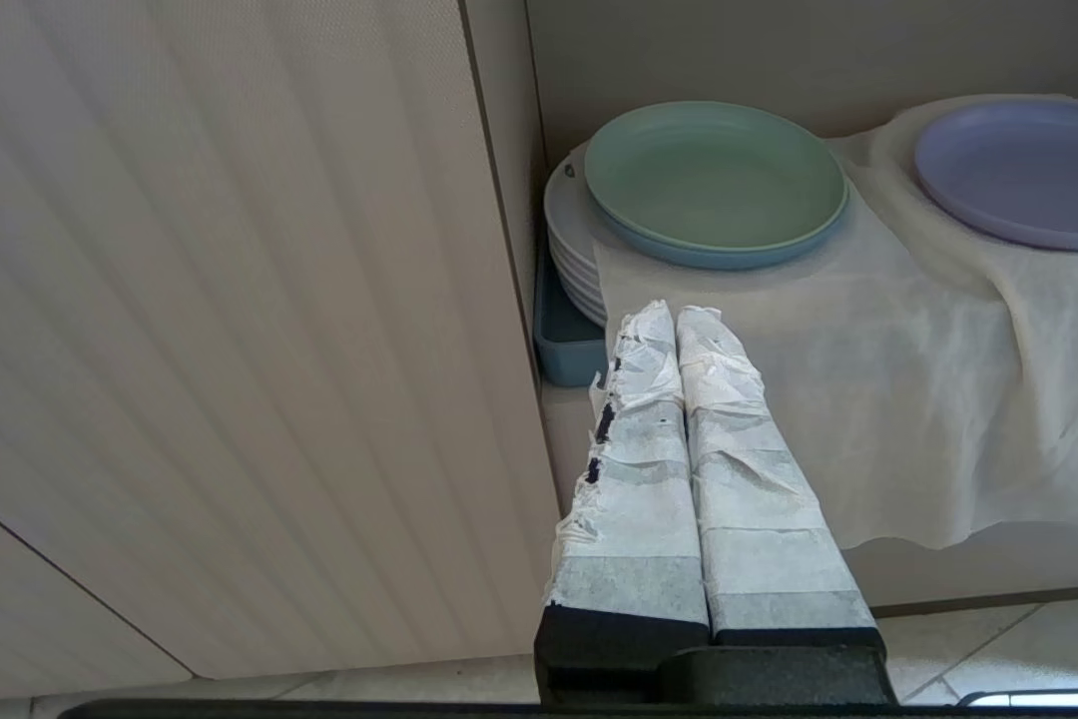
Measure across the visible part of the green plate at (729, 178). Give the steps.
True span ≈ 19.6 cm
Edge pixels: (584, 159), (847, 194)
Span in pixels = √((847 − 584)² + (194 − 159)²) = 265 px
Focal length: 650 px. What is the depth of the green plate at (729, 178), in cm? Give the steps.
Distance = focal length × true span ÷ span in pixels = 650 × 19.6 ÷ 265 = 48.1 cm
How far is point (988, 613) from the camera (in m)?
0.731
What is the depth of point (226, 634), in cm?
56.1
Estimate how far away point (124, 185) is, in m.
0.293
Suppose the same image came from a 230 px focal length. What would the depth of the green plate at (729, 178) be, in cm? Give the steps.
Distance = focal length × true span ÷ span in pixels = 230 × 19.6 ÷ 265 = 17.0 cm
